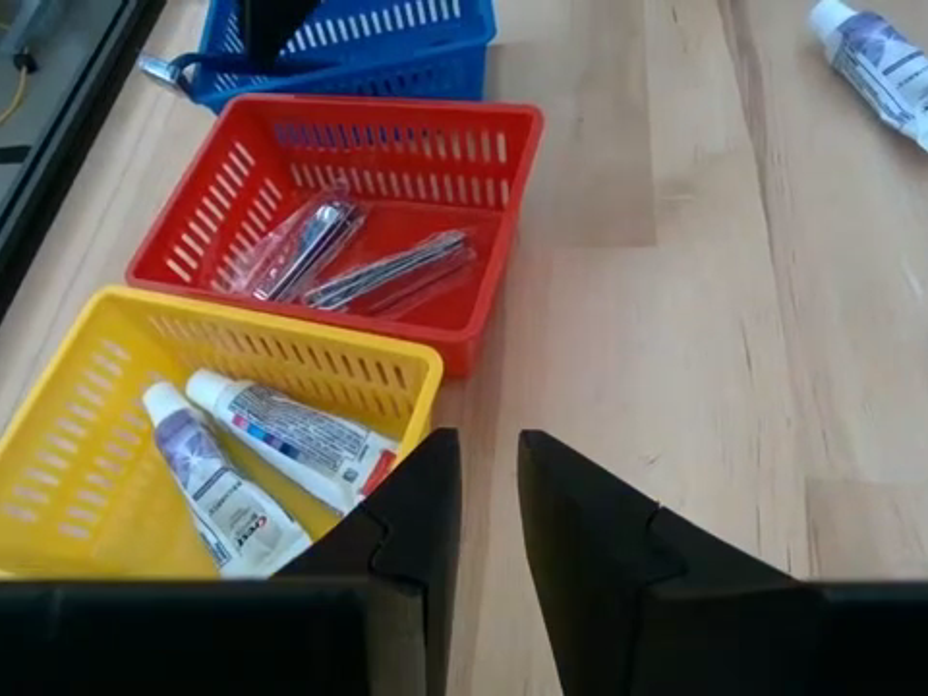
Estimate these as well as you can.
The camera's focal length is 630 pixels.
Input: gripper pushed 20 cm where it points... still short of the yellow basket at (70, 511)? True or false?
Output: False.
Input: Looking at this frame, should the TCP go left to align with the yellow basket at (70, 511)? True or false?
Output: True.
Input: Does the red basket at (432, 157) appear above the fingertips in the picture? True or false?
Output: True.
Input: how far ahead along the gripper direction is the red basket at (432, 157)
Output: 8.0 in.
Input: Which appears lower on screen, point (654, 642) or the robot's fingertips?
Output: Point (654, 642).
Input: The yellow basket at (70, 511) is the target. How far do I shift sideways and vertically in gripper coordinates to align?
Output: Left: 6.1 in and down: 3.5 in.
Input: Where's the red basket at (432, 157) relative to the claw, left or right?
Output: Left.
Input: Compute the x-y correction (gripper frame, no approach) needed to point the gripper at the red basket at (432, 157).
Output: Left: 0.5 in and up: 1.6 in.
